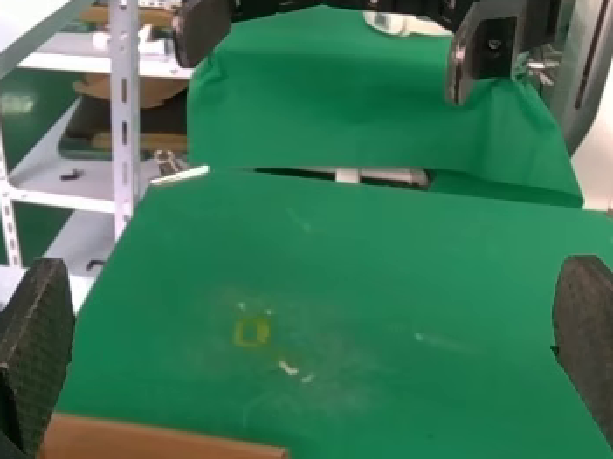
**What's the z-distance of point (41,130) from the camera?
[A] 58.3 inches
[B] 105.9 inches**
B

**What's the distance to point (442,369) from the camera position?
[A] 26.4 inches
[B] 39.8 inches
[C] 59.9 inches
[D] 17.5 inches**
A

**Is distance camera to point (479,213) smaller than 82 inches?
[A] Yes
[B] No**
A

